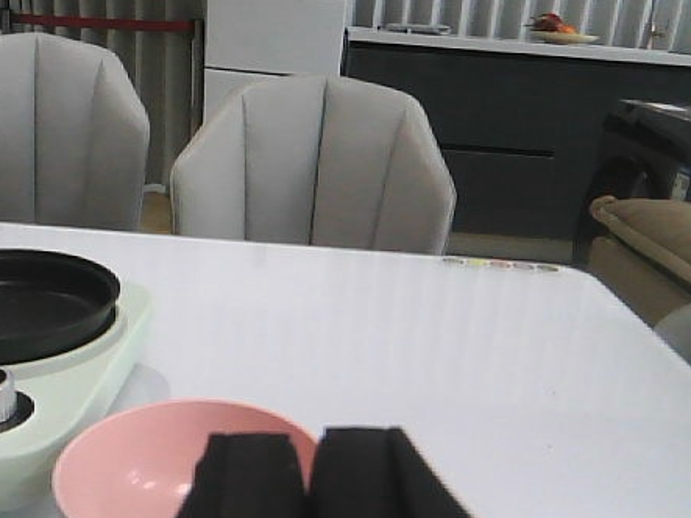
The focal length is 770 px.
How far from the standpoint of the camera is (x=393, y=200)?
1.305 metres

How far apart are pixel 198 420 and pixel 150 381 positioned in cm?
15.7

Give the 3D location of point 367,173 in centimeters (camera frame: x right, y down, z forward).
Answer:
(3.7, -14.6, 133.4)

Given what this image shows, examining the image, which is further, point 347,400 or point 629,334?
point 629,334

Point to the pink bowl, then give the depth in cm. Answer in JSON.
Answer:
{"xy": [130, 492], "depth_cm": 39.4}

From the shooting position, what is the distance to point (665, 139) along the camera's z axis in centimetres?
191.2

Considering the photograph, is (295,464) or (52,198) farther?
(52,198)

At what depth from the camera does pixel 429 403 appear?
0.582 m

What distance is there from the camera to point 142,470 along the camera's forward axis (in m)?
0.403

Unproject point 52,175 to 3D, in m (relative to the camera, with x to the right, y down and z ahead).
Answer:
(-0.668, -0.191, 1.718)

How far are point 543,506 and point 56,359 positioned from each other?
11.99 inches

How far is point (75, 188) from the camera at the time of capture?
5.654ft

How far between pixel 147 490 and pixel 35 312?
18.4 centimetres

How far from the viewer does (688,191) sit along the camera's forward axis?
1.748 meters

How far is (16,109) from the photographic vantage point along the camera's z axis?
167.7 cm

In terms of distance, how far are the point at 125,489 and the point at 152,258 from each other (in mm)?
462

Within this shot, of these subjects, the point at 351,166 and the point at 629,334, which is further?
the point at 351,166

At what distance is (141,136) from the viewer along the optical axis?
165.5 centimetres
